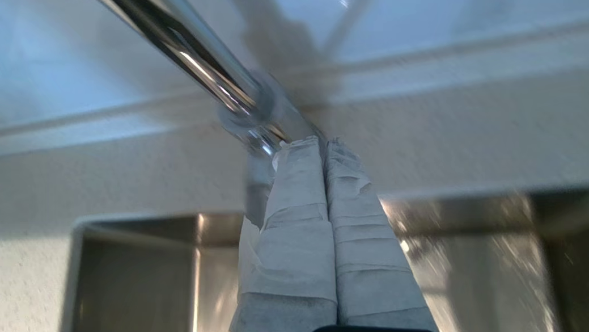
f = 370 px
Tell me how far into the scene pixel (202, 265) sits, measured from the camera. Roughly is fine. Approx. 574 mm.
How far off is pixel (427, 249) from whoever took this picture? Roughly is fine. Approx. 494 mm.
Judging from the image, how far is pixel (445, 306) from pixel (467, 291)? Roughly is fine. Approx. 33 mm.
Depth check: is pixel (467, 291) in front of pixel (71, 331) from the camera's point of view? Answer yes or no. No.
